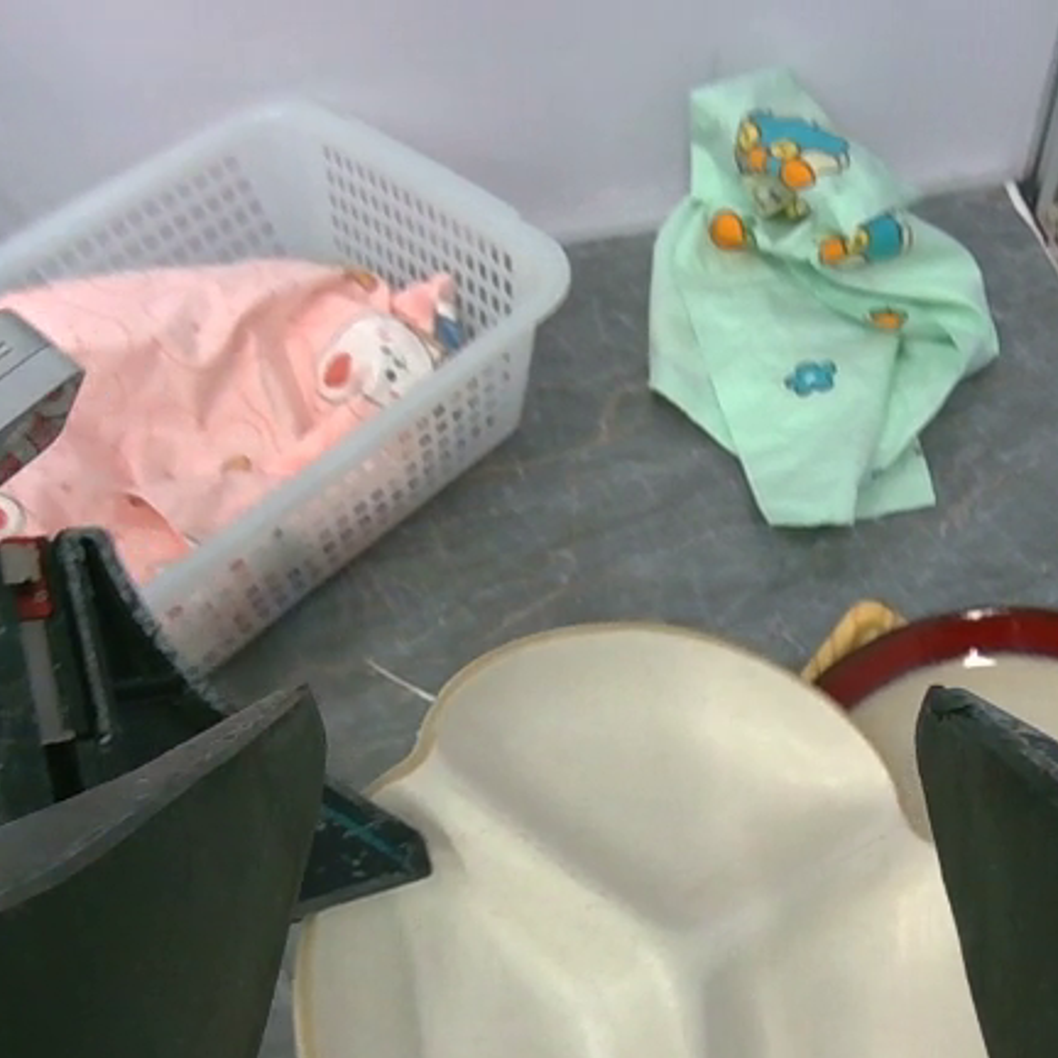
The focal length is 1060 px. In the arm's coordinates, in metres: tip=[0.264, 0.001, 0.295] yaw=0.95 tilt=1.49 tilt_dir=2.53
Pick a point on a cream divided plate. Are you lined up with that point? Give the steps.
Cream divided plate: at (652, 997)
Where the gripper would land if it went straight down: (684, 1002)
Gap right in the picture: about -0.008 m
Gap up in the picture: about 0.001 m
Picture right, in the arm's axes = (cos(yaw), sin(yaw)) = (cos(0.95), sin(0.95)) = (0.582, 0.813)
Picture up, in the arm's axes = (-sin(yaw), cos(yaw)) = (-0.813, 0.582)
Move = gap right * picture right + gap up * picture up = -0.008 * (0.582, 0.813) + 0.001 * (-0.813, 0.582) = (-0.005, -0.006) m
Goal = tip + move = (0.264, 0.001) + (-0.005, -0.006) = (0.259, -0.005) m
Distance to move = sqrt((-0.005)^2 + (-0.006)^2) = 0.008 m
Lined up (within 0.02 m)? 0.008 < 0.02, so yes
